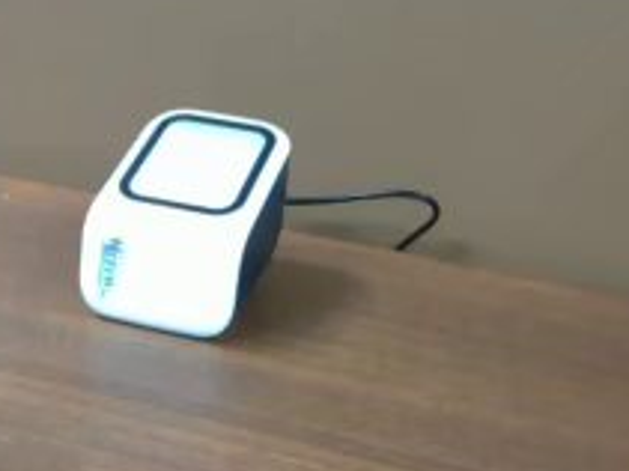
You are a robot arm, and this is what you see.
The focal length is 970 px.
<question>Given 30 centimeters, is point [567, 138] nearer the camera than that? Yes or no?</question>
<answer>No</answer>
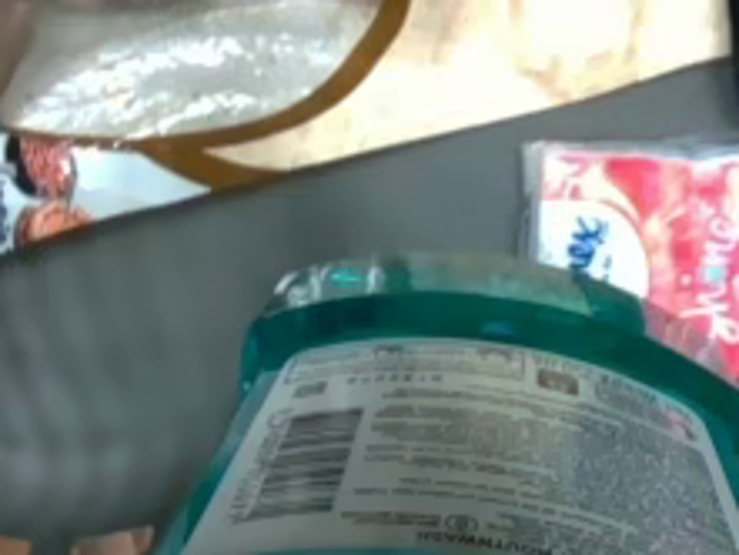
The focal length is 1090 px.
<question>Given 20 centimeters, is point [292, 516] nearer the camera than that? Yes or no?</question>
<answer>Yes</answer>
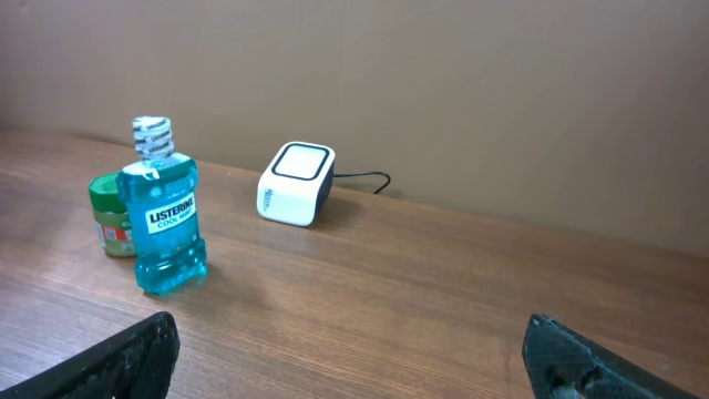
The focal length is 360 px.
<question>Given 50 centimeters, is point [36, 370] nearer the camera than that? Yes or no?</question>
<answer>Yes</answer>
